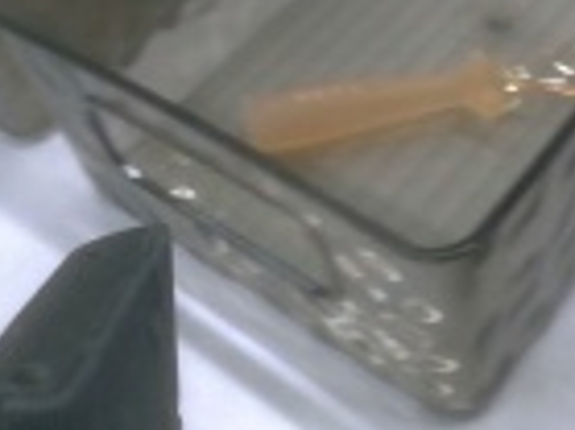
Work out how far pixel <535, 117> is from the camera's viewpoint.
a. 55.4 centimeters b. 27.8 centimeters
b. 27.8 centimeters
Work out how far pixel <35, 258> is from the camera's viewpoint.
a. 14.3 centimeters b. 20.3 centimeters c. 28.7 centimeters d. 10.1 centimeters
c. 28.7 centimeters
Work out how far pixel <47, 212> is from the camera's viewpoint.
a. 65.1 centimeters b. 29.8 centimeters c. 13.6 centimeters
b. 29.8 centimeters
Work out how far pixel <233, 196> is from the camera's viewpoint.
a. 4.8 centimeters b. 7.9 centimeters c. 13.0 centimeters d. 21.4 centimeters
d. 21.4 centimeters
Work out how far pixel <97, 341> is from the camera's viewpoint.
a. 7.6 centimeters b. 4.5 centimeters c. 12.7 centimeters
a. 7.6 centimeters
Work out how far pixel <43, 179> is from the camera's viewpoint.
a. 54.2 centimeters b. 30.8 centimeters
b. 30.8 centimeters
